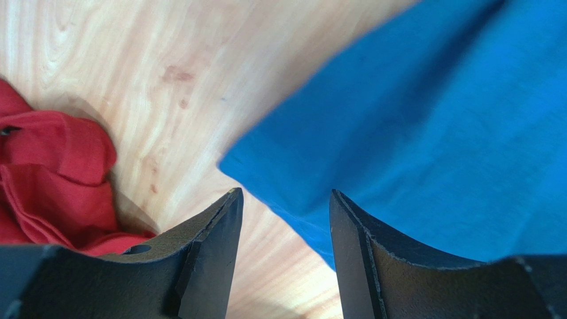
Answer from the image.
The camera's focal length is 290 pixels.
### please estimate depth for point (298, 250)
It's about 10 in away.

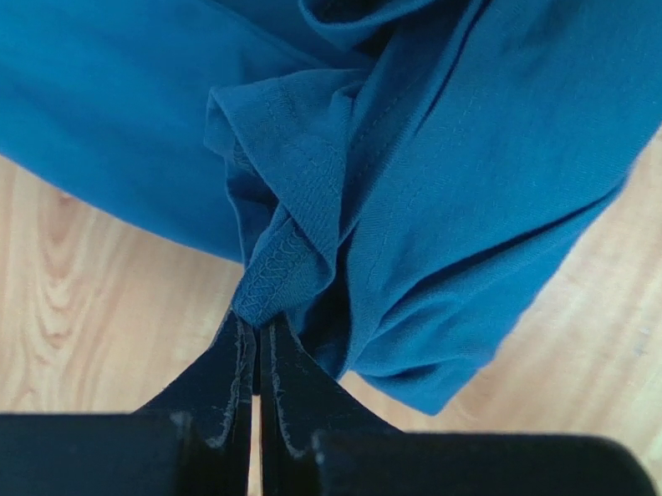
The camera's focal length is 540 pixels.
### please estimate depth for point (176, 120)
It's about 9 in away.

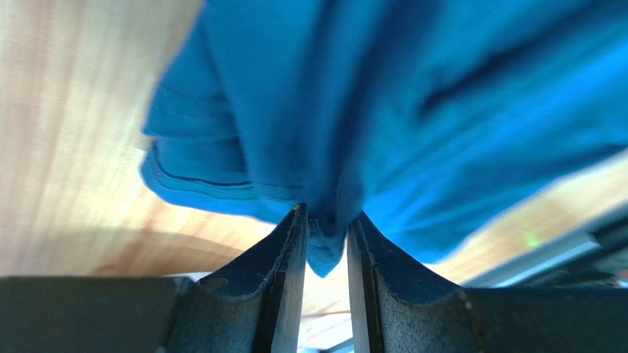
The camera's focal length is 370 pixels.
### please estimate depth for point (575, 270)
It's about 11 in away.

